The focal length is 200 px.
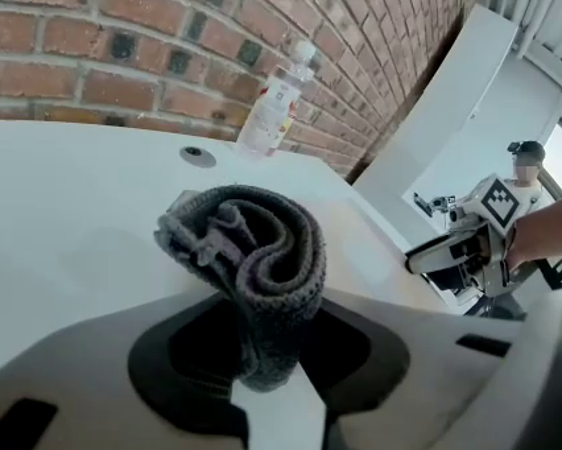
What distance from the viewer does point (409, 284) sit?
0.235 metres

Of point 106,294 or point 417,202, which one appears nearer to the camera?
point 106,294

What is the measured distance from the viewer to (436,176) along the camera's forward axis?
153.1cm

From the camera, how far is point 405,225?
991 millimetres

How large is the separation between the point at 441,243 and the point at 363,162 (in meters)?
1.063

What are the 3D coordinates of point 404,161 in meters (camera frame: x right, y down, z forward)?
(0.649, -0.307, 0.923)

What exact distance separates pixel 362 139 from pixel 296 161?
22.28 inches

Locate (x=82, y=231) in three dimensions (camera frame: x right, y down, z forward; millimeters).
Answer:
(-162, 13, 122)

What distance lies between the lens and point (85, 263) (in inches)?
4.43

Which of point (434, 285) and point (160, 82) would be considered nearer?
point (160, 82)

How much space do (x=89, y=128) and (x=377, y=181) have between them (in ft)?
3.837

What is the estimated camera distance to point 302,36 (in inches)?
11.19

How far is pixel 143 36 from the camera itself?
0.489 feet

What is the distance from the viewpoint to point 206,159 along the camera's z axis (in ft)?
0.936

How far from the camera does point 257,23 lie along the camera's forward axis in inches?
8.70

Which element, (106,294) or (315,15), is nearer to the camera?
(106,294)

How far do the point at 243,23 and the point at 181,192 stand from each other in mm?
281

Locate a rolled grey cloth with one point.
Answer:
(253,244)
